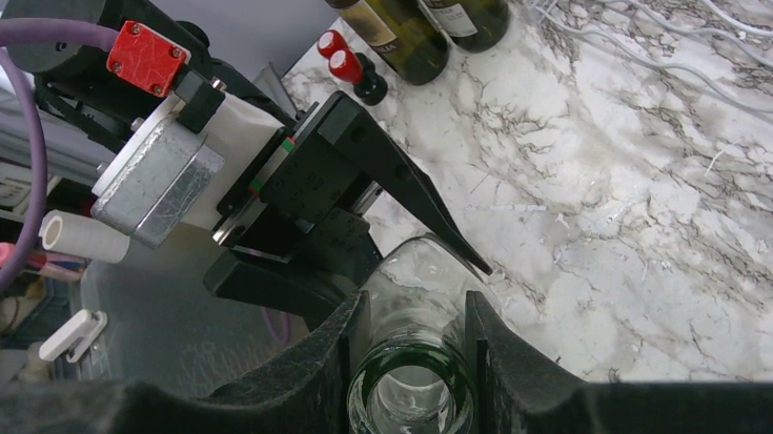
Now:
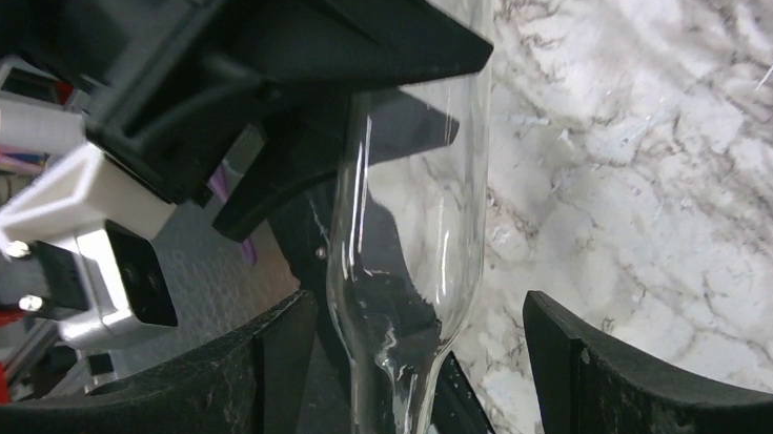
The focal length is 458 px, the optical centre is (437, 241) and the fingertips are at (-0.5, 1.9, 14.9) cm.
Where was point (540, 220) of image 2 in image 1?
[546, 287]
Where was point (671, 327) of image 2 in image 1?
[669, 370]
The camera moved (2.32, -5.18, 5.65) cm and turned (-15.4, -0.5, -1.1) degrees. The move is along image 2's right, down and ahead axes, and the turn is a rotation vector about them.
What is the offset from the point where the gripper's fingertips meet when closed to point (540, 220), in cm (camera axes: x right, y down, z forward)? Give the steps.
In image 1: (546, 287)
Lens distortion: small
With the camera's turn undone = (546, 287) rotated by (15.4, 0.5, 1.1) degrees = (552, 165)
Shift in y = 165 - 220 = -55 px
Pixels from centre = 165 - 241 = -76 px
Depth = (focal length * move down - pixels from centre * move ahead) / shift = (458 * (-5.18) - (-76) * 5.65) / (-55) = (-2372.44 - (-429.4)) / (-55) = -1943.04 / (-55) = 35.3 cm
Right of the camera = (x - centre x) * depth / focal length = (540 - 437) * 35.3 / 458 = 7.9 cm
Down from the camera = (y - centre y) * depth / focal length = (220 - 241) * 35.3 / 458 = -1.6 cm
Offset = (right, down, depth) - fingertips = (7.9, -1.6, 35.3) - (-0.5, 1.9, 14.9) = (8.4, -3.5, 20.4) cm
Between the fingers? no
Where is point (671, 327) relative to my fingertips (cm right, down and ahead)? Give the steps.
In image 1: (669, 370)
Lens distortion: small
With the camera's turn undone = (669, 370) rotated by (15.4, 0.5, 1.1) degrees = (664, 248)
Shift in y = 248 - 327 = -79 px
Pixels from centre = 248 - 241 = 7 px
Depth = (focal length * move down - pixels from centre * move ahead) / shift = (458 * (-5.18) - 7 * 5.65) / (-79) = (-2372.44 - 39.55) / (-79) = -2411.99 / (-79) = 30.5 cm
Right of the camera = (x - centre x) * depth / focal length = (671 - 437) * 30.5 / 458 = 15.6 cm
Down from the camera = (y - centre y) * depth / focal length = (327 - 241) * 30.5 / 458 = 5.7 cm
Offset = (right, down, depth) - fingertips = (15.6, 5.7, 30.5) - (-0.5, 1.9, 14.9) = (16.1, 3.8, 15.6) cm
Between the fingers? no
